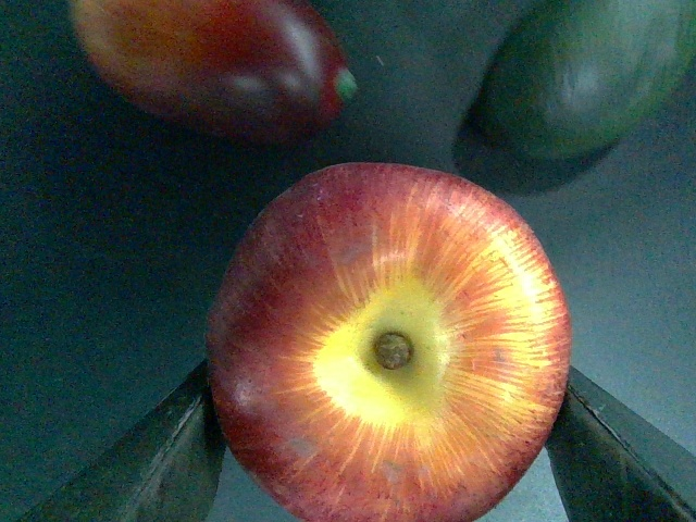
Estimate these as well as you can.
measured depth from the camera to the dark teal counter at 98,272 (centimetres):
22
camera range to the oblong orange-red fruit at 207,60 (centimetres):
16
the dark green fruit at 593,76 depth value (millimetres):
138
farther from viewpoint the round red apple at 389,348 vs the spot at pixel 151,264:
spot at pixel 151,264
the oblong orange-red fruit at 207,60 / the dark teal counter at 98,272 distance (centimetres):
12
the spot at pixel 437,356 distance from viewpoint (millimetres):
73
